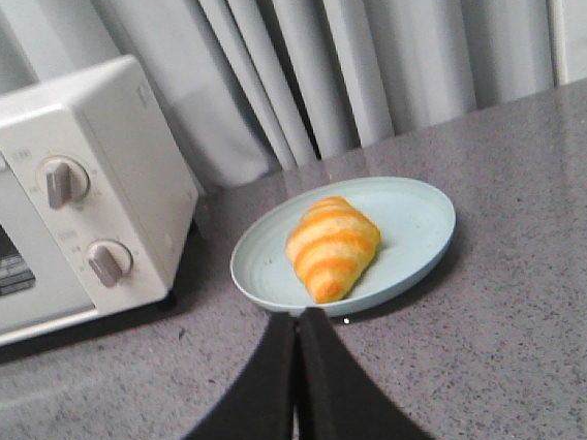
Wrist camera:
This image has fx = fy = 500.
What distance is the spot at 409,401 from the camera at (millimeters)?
Around 302 millimeters.
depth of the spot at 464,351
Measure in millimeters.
Around 321 millimeters.
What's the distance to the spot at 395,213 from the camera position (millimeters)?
It's 482 millimeters away.
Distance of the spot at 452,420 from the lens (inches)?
I'd estimate 11.1 inches.
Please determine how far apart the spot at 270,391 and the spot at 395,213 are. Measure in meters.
It comes to 0.417 meters.
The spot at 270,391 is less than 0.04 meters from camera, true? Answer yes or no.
No.
